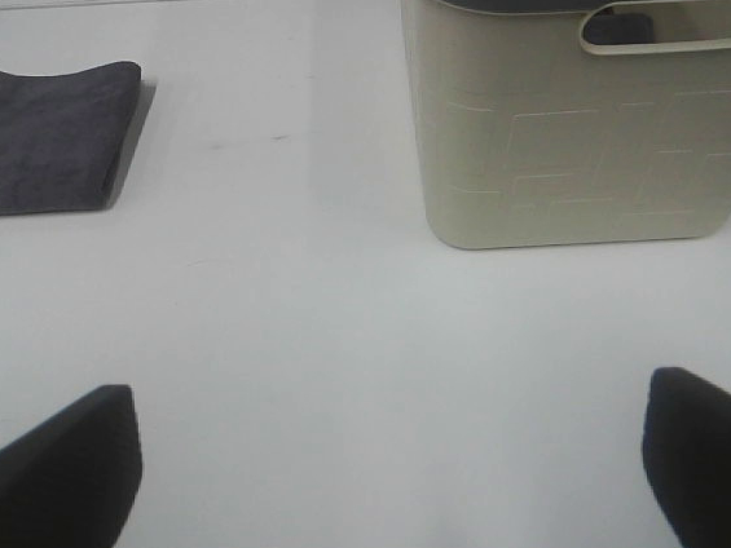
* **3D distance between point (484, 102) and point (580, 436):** 0.192 m.
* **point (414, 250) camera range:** 0.453 m.
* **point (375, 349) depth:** 0.405 m.
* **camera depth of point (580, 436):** 0.365 m.
